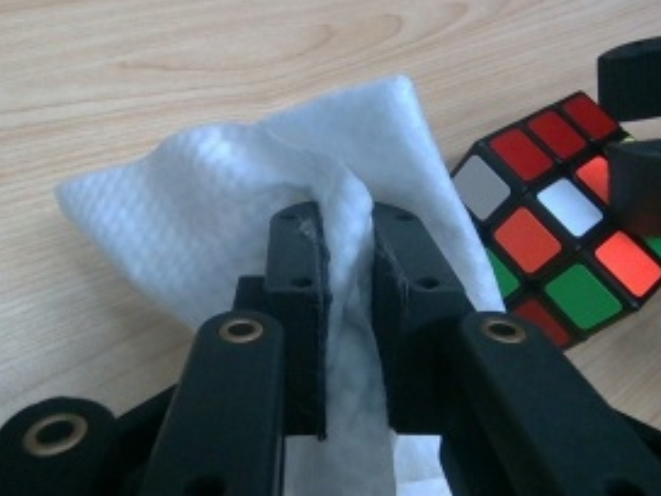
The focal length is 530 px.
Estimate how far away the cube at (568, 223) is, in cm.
12.9
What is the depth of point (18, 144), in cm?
16.7
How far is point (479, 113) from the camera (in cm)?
23.7
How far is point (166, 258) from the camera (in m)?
0.103
